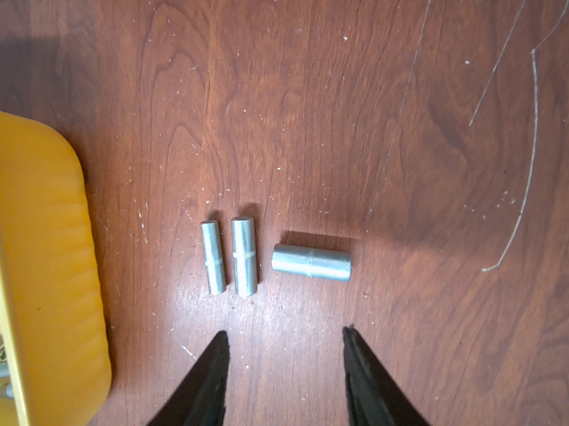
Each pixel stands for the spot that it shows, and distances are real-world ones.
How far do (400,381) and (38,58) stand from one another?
1.096ft

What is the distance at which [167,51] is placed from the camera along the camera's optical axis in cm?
16.1

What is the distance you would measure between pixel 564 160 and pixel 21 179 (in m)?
0.296

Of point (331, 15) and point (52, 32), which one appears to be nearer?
point (331, 15)

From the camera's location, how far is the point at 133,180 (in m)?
0.178

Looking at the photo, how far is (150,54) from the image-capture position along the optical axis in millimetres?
163

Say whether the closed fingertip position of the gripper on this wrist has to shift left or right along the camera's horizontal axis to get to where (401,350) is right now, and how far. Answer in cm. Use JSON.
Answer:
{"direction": "right", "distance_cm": 7.2}

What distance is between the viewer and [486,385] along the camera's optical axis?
0.470 feet

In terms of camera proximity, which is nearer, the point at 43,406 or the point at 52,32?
the point at 43,406

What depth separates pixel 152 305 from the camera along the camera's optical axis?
0.187m

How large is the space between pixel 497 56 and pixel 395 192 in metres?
0.083

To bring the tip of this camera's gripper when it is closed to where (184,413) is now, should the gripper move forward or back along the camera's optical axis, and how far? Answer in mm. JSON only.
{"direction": "back", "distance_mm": 35}

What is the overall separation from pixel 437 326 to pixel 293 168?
12.8 cm

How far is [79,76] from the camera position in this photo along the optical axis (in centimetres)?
17.7

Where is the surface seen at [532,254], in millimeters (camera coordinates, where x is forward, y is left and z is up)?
(130, -139, -21)

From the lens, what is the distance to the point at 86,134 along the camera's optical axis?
181 mm

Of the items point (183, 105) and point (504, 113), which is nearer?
point (504, 113)

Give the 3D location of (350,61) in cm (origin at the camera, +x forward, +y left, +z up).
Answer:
(13.8, -3.9, 8.3)

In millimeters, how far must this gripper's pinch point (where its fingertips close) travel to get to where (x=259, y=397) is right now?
115

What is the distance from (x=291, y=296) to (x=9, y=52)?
27.2 cm

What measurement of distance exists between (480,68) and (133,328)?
28.3 centimetres

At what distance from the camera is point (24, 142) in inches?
5.71

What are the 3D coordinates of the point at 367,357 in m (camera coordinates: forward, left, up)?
(0.076, -0.027, -0.043)

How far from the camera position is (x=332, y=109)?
0.143 meters

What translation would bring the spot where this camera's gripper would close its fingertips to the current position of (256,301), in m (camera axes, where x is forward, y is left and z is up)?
(0.073, 0.023, -0.008)
